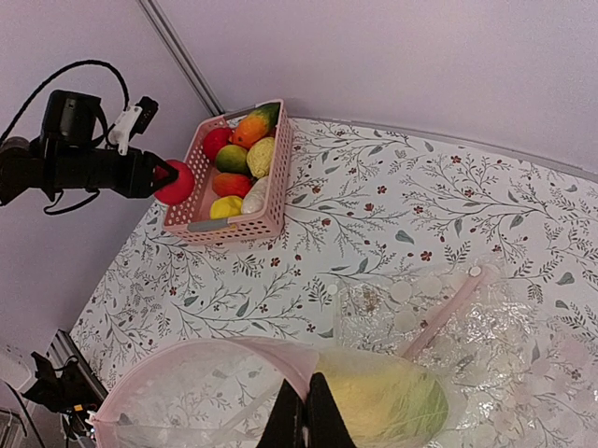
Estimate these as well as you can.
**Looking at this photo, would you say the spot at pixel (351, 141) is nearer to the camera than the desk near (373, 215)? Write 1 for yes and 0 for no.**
0

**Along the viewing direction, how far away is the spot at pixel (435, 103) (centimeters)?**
50.5 cm.

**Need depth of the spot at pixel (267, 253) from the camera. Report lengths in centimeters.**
52.6 cm.

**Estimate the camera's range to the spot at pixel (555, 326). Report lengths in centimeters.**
31.0 cm.

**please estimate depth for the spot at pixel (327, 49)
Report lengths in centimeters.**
52.4 cm.

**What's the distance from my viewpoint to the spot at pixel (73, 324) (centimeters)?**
63.7 cm.

